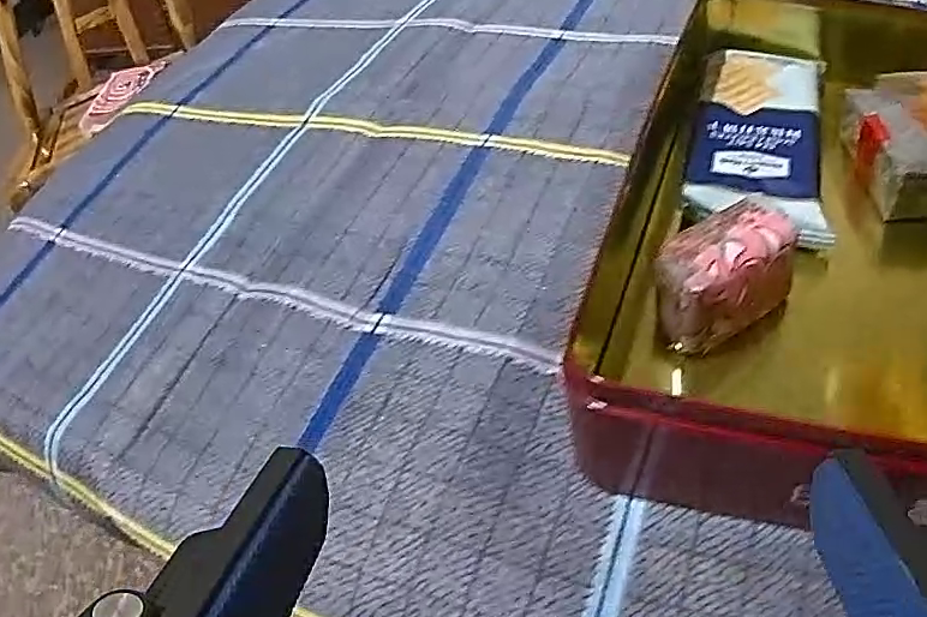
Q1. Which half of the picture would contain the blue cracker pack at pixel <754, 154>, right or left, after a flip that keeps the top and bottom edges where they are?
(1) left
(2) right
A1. (1)

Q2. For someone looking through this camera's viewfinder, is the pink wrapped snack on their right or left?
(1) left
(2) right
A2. (2)

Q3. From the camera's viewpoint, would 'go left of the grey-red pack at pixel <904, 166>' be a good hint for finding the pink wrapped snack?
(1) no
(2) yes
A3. (2)

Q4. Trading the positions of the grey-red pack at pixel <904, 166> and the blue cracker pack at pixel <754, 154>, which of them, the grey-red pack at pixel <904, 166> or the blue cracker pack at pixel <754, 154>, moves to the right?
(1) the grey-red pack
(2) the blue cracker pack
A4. (2)

